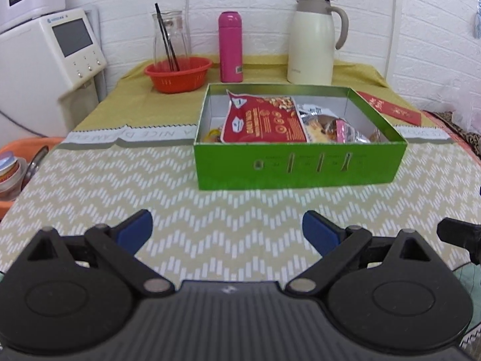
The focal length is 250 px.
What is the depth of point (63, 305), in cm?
4.0
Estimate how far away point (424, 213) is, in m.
0.252
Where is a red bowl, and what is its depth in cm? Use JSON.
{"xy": [178, 74], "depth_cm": 55.1}
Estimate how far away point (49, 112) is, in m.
0.541
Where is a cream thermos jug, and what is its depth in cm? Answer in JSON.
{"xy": [313, 41], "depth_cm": 57.2}
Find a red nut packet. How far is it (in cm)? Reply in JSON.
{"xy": [262, 122], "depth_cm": 33.8}
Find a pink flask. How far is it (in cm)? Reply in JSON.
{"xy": [231, 47], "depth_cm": 61.3}
